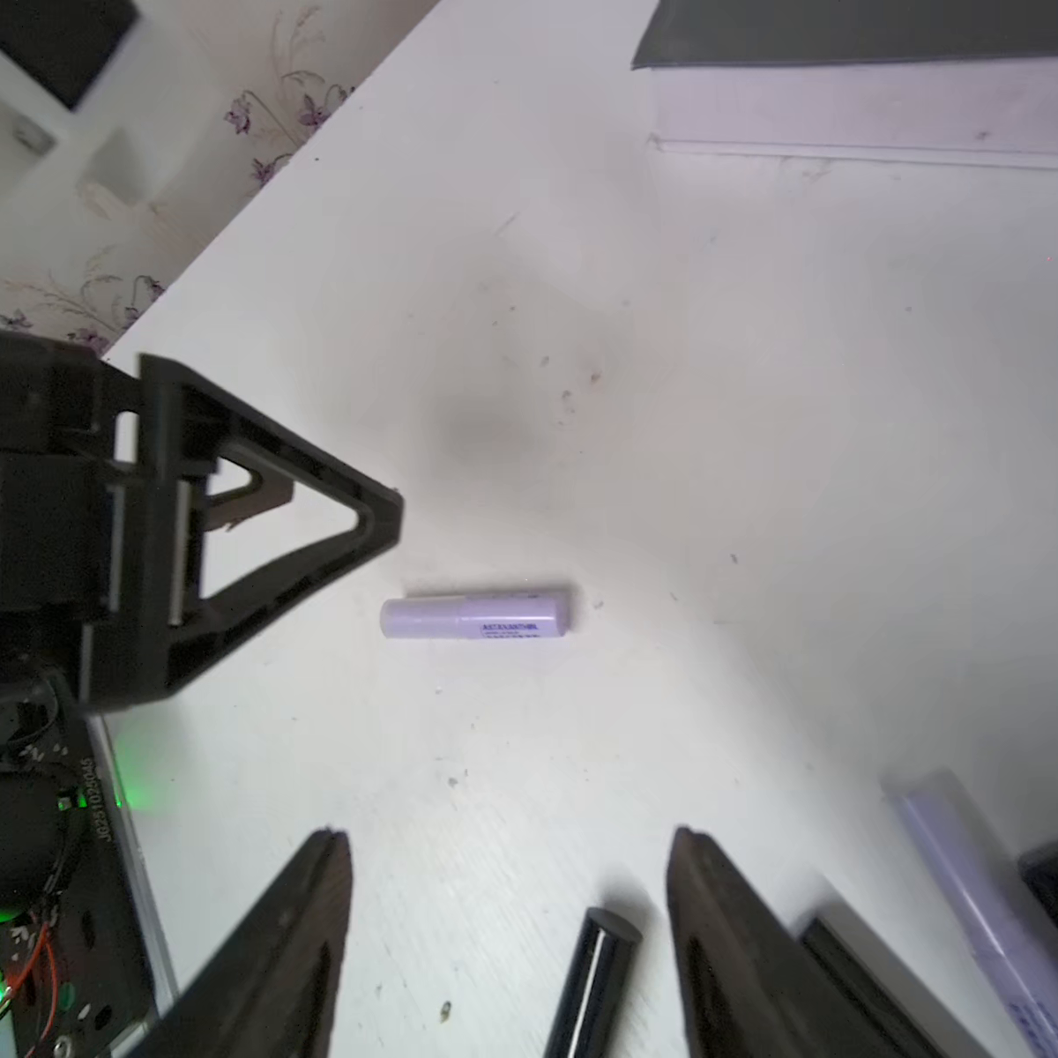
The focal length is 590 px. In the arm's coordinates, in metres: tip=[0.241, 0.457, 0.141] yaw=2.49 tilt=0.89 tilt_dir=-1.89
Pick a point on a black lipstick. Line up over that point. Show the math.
Black lipstick: at (592, 975)
Going straight down, the gripper lands at: (640, 812)
Offset right in the image ~ -0.017 m
Offset up in the image ~ -0.044 m
Image right, in the arm's axes = (cos(yaw), sin(yaw)) = (cos(2.49), sin(2.49)) = (-0.795, 0.606)
Image up, in the arm's axes = (-sin(yaw), cos(yaw)) = (-0.606, -0.795)
Move = offset right * image right + offset up * image up = -0.017 * (-0.795, 0.606) + (-0.044) * (-0.606, -0.795) = (0.040, 0.025) m
Target = tip + move = (0.241, 0.457) + (0.040, 0.025) = (0.281, 0.482) m
Length of the move = sqrt(0.040**2 + 0.025**2) = 0.047 m
Lined up to begin with (within 0.02 m)? 0.047 >= 0.02, so no
